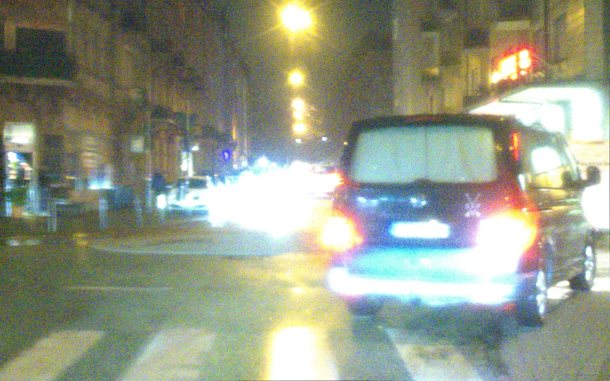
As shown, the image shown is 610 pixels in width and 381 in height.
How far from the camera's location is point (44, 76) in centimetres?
3527

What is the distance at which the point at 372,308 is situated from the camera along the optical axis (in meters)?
9.50

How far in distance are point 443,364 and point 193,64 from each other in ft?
195

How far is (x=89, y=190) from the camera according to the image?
1557 inches

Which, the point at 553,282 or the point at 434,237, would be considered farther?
the point at 553,282

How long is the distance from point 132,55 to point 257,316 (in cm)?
4030

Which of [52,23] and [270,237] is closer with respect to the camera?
[270,237]

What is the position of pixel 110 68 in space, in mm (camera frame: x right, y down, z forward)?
(-7886, -4797, 44583)

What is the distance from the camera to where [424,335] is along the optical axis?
954 centimetres

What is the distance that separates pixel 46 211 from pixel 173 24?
24945 millimetres

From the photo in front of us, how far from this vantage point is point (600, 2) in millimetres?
29598

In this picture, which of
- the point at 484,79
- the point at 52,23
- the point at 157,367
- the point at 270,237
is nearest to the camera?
the point at 157,367

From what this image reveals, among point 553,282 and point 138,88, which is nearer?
point 553,282

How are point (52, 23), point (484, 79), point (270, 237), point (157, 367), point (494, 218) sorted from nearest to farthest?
point (157, 367)
point (494, 218)
point (270, 237)
point (52, 23)
point (484, 79)

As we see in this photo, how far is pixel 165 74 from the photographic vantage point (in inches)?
2425

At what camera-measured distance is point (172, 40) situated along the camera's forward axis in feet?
197

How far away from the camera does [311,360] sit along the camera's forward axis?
850 centimetres

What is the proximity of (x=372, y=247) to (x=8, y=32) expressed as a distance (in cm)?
2844

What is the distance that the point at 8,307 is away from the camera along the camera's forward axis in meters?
11.7

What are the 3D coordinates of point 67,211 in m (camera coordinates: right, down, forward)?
(-7.83, 0.82, 36.27)

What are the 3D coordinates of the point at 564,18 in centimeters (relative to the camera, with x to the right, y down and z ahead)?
(788, -504, 3289)

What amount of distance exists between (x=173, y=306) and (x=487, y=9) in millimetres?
37579

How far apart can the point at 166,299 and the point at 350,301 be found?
10.2 ft
